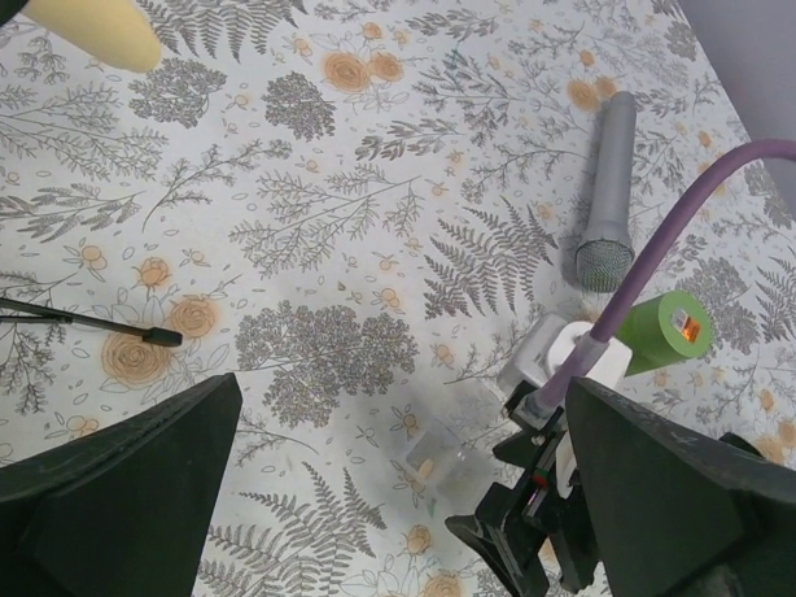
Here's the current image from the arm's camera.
gripper advance to level with the microphone at (606, 253) ... 26.4 centimeters
the microphone at (606, 253) sideways distance from gripper ... 17.0 centimeters to the right
